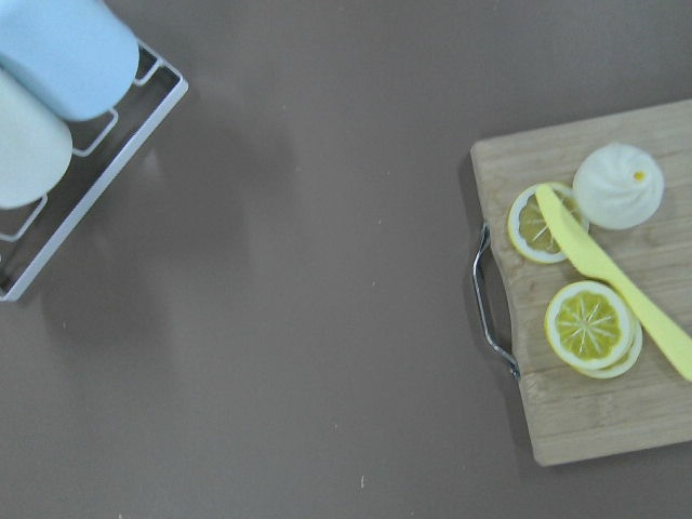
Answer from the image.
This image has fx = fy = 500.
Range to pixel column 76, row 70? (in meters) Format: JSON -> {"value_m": 0.300}
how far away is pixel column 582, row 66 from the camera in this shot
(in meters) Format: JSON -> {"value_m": 0.395}
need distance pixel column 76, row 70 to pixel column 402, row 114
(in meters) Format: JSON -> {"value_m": 0.229}
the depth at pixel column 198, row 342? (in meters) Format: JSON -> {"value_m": 0.388}
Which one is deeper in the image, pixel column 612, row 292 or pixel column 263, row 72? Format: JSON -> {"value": "pixel column 263, row 72"}
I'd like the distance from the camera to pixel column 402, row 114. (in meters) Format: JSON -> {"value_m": 0.399}
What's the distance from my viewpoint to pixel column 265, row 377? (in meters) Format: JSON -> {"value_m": 0.382}
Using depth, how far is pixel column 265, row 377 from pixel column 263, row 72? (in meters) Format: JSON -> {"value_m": 0.244}
